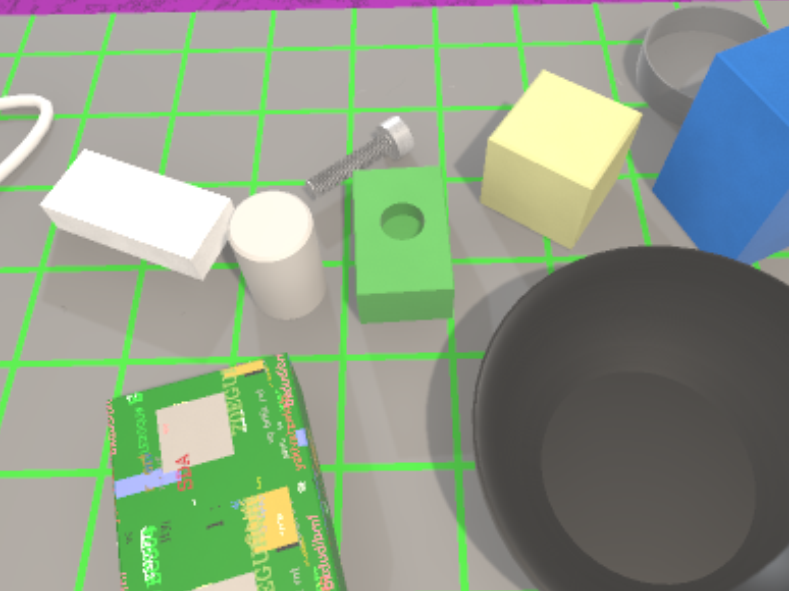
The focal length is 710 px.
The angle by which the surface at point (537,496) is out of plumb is 53 degrees.
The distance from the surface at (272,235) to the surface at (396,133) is 10 centimetres.
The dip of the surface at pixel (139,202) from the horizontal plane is 0 degrees.
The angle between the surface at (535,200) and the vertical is 0 degrees.
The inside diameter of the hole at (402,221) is 2 centimetres.
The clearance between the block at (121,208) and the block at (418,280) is 6 centimetres.
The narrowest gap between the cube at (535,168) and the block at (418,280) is 2 centimetres.
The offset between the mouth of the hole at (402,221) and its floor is 1 centimetre.
